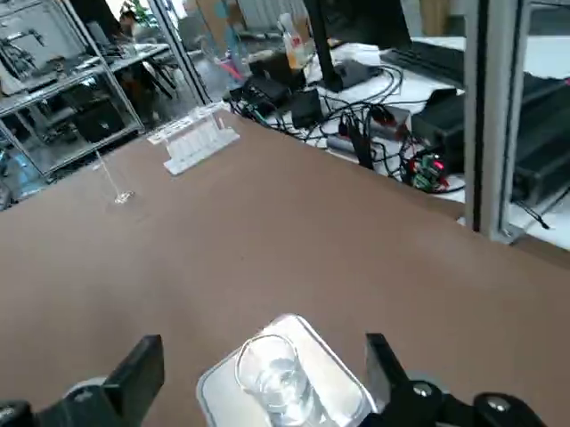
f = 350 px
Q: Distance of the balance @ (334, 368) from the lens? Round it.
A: approximately 35 cm
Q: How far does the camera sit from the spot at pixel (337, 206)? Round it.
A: approximately 62 cm
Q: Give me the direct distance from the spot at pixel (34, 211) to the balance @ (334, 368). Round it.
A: approximately 110 cm
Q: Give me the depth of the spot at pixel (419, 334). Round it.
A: approximately 39 cm
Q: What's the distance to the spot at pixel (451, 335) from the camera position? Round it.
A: approximately 38 cm
